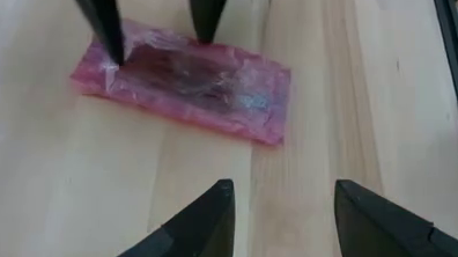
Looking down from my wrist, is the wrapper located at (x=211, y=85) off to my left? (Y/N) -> Y
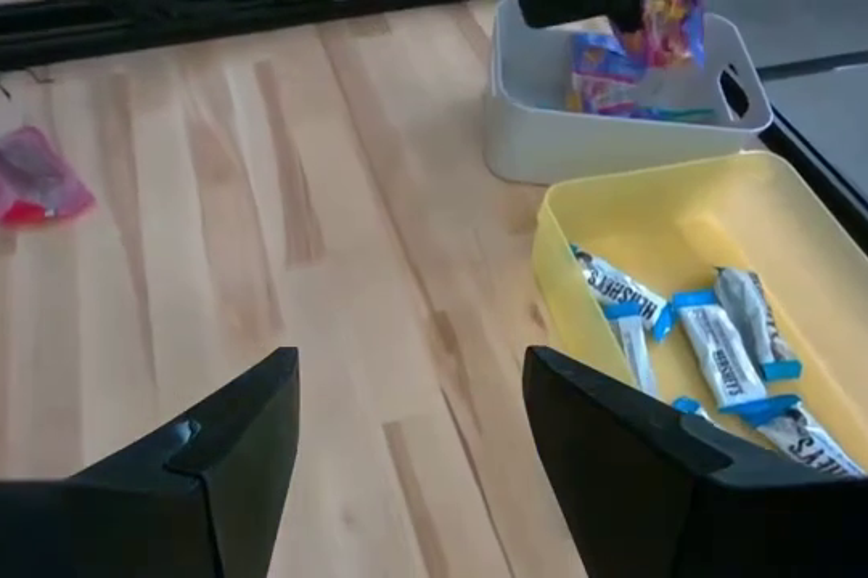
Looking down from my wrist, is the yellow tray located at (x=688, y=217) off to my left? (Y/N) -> N
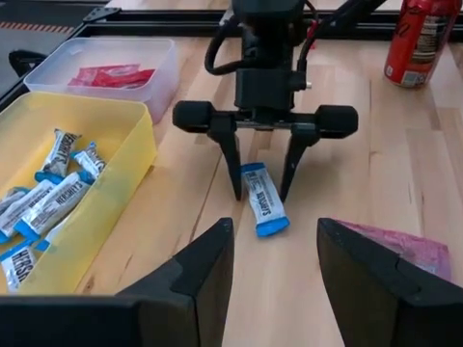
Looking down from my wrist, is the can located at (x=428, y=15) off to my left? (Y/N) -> N
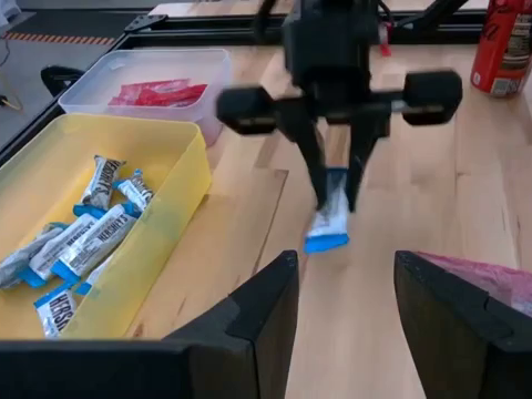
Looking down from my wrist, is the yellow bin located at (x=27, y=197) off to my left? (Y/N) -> Y
